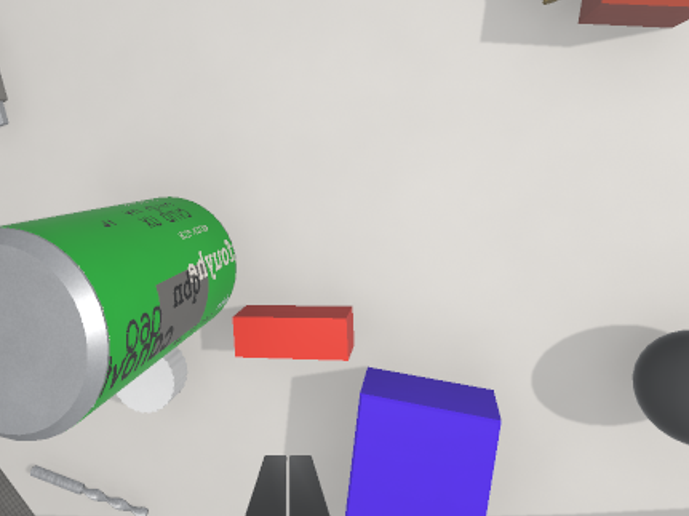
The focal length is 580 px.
Which object has the greater depth, the can at pixel [69, 310] or the cap at pixel [157, 384]? cap
Which object has the greater depth, the block at pixel [294, 331] or pixel [125, 468]? pixel [125, 468]
Find the distance between pixel [298, 232] and the camera. (Unit: inches) 10.6
Pixel [429, 82] — depth (inches)? 9.8
distance camera pixel [645, 123]
(Unit: inches) 9.5
Find the depth of pixel [512, 18]. (Unit: inches) 9.4
Compute the norm of the vector from the can at pixel [69, 310] to the block at pixel [294, 331]. (Unit: inches) 4.5
